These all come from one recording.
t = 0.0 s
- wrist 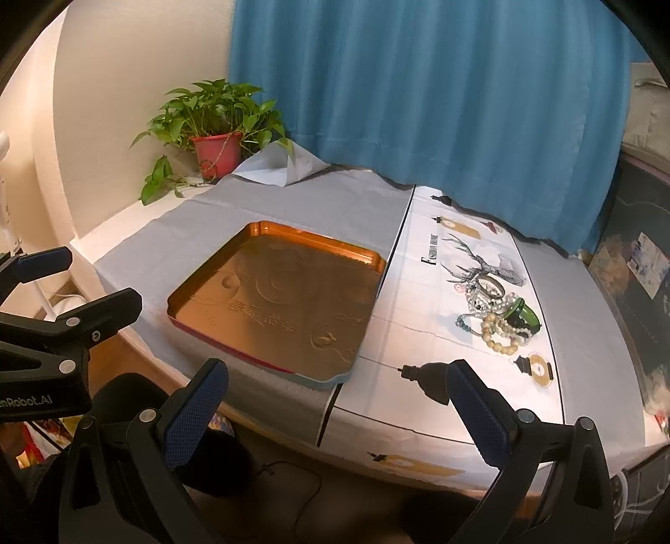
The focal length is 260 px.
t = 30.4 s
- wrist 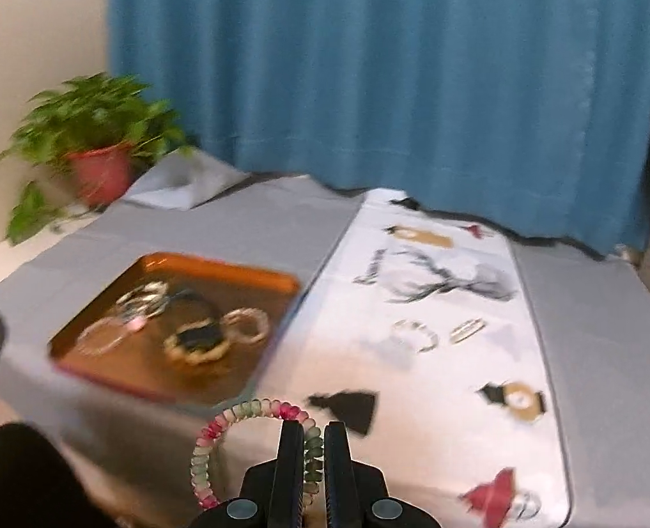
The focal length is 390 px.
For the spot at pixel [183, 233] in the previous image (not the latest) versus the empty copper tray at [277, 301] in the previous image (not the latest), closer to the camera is the empty copper tray at [277, 301] in the previous image (not the latest).
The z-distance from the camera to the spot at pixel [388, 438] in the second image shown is 319 millimeters.
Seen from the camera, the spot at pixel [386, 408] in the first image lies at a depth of 237 millimeters.
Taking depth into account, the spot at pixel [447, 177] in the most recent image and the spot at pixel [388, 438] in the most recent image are 580 millimeters apart.
